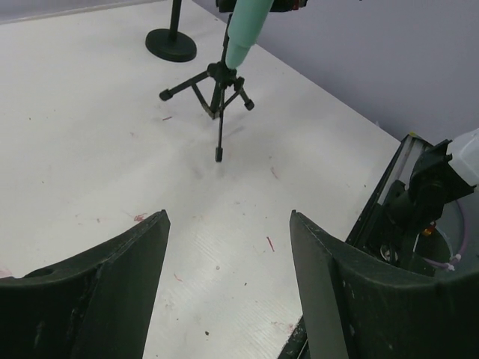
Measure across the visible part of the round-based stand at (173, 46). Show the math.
Real size ≈ 10.8 cm
Edge pixels: (145, 39), (196, 52)
Size in pixels = √((196 - 145)² + (52 - 39)²) = 53 px
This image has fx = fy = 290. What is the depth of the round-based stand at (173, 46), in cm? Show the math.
Distance from the camera = focal length · real size / size in pixels = 290 · 10.8 / 53 = 59.1 cm
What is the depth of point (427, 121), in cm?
68.1
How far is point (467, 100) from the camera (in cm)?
61.7
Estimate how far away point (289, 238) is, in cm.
42.8
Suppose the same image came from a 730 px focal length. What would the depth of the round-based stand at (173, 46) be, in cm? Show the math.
Distance from the camera = focal length · real size / size in pixels = 730 · 10.8 / 53 = 148.8 cm
